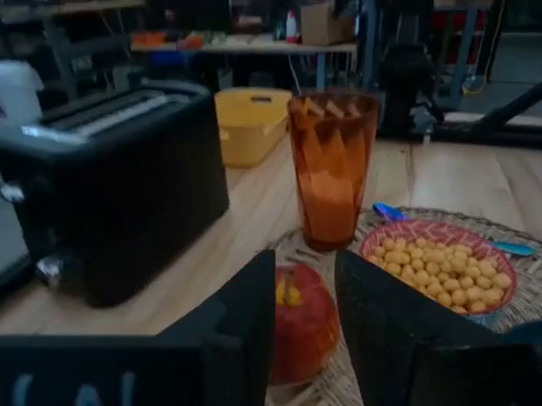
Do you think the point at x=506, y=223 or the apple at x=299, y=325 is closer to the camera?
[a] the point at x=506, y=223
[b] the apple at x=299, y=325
b

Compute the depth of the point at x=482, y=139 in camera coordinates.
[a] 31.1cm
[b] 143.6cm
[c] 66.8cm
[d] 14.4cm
c

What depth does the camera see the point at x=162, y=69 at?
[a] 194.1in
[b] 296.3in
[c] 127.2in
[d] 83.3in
c

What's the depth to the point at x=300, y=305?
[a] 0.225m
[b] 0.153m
a

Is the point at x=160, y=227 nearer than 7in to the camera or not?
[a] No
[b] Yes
a

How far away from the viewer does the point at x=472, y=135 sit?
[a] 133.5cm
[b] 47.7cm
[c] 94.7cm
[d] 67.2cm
d

